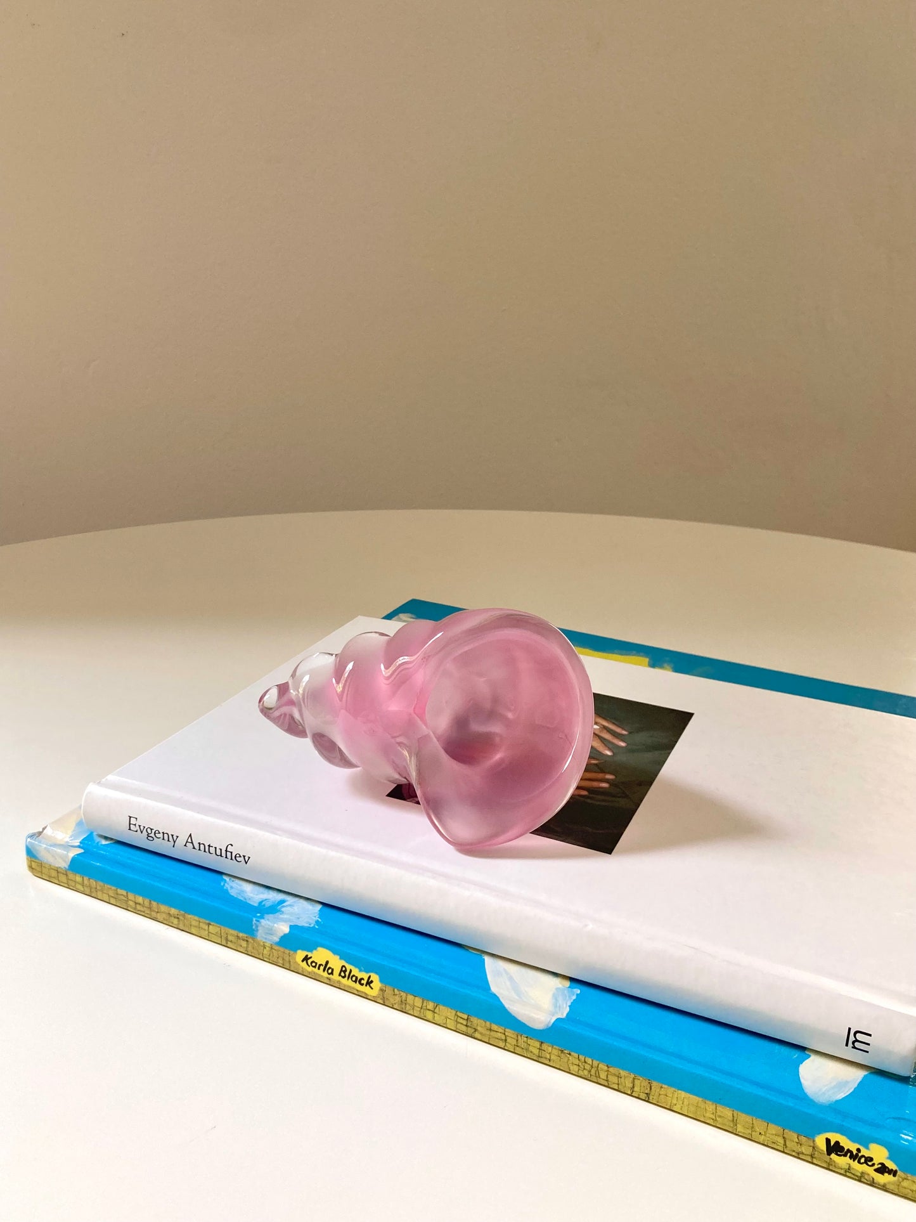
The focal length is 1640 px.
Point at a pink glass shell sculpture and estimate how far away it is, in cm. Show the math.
Pixel: (453, 718)
Endpoints: (270, 688), (590, 742)
Span in the image = sqrt((590 - 270)^2 + (742 - 688)^2) = 325 px
Actual span: about 10.5 cm
Depth = focal length * actual span / span in the image = 1640 * 10.5 / 325 = 53.0 cm
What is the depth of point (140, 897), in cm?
56.1
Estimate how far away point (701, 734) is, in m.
0.619
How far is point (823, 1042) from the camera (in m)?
0.474
